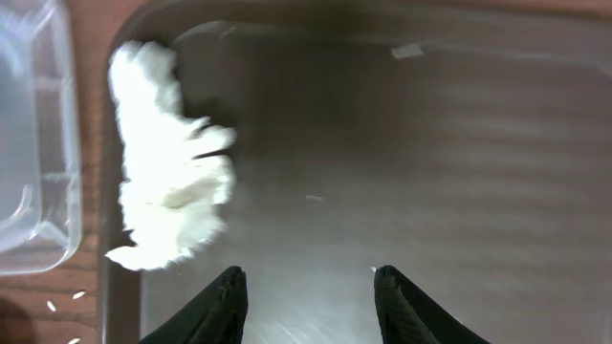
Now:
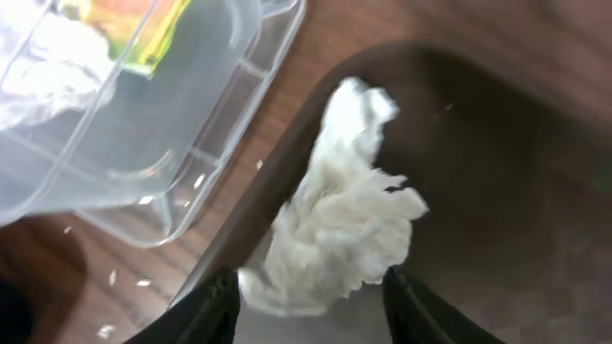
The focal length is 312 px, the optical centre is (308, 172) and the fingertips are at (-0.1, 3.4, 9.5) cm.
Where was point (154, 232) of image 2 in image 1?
[59, 254]
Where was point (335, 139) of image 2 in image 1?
[134, 110]
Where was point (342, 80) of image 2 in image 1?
[113, 54]
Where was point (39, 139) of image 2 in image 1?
out of view
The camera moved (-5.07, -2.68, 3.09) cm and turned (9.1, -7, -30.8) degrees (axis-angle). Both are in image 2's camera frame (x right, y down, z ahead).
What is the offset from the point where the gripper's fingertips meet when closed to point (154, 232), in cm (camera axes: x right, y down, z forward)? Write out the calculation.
Same point in image 1: (59, 254)
Lens distortion: small
Corrected for the turn = (59, 254) rotated by (-9.1, 7, 30.8) degrees = (93, 174)
Parallax in x = 93 − 154 = -61 px
Pixels from centre = 93 − 308 = -215 px
Depth = (focal length × move right − pixels from centre × move ahead) ÷ parallax = (312 × (-5.07) − (-215) × 3.09) ÷ (-61) = (-1581.84 − (-664.35)) ÷ (-61) = -917.49 ÷ (-61) = 15.0 cm
Right of the camera = (x − centre x) × depth ÷ focal length = (154 − 308) × 15.0 ÷ 312 = -7.4 cm
Down from the camera = (y − centre y) × depth ÷ focal length = (232 − 172) × 15.0 ÷ 312 = 2.9 cm
From the fingertips = (right, down, depth) − fingertips = (-7.4, 2.9, 15.0) − (-0.1, 3.4, 9.5) = (-7.3, -0.5, 5.5) cm
Between the fingers? no
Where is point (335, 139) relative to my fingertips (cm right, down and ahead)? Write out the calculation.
Same point in image 1: (134, 110)
Lens distortion: small
Corrected for the turn = (134, 110) rotated by (-9.1, 7, 30.8) degrees = (223, 96)
Parallax in x = 223 − 335 = -112 px
Pixels from centre = 223 − 308 = -85 px
Depth = (focal length × move right − pixels from centre × move ahead) ÷ parallax = (312 × (-5.07) − (-85) × 3.09) ÷ (-112) = (-1581.84 − (-262.65)) ÷ (-112) = -1319.19 ÷ (-112) = 11.8 cm
Right of the camera = (x − centre x) × depth ÷ focal length = (335 − 308) × 11.8 ÷ 312 = 1.0 cm
Down from the camera = (y − centre y) × depth ÷ focal length = (139 − 172) × 11.8 ÷ 312 = -1.2 cm
From the fingertips = (right, down, depth) − fingertips = (1.0, -1.2, 11.8) − (-0.1, 3.4, 9.5) = (1.1, -4.6, 2.3) cm
Between the fingers? no
